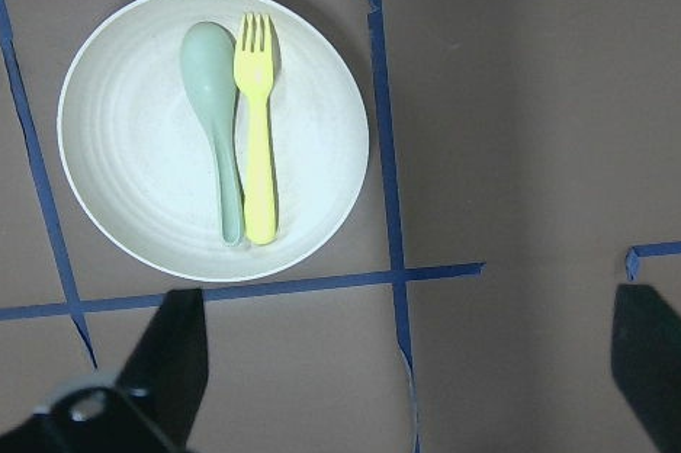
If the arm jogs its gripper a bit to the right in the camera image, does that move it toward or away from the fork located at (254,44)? Away from.
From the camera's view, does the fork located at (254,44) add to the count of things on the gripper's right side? No.
